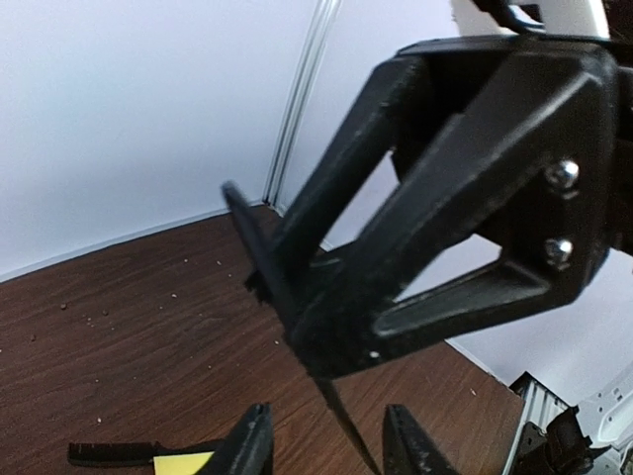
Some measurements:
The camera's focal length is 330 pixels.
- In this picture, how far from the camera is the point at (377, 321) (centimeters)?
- It's roughly 6.3 cm from the lens.
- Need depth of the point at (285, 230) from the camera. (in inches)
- 3.2 in from the camera.
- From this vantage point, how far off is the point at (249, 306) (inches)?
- Depth: 19.9 in.
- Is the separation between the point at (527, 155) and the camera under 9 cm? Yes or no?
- yes
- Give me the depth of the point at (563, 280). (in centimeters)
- About 6.7 cm.
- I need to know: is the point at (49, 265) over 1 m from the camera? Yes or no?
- no
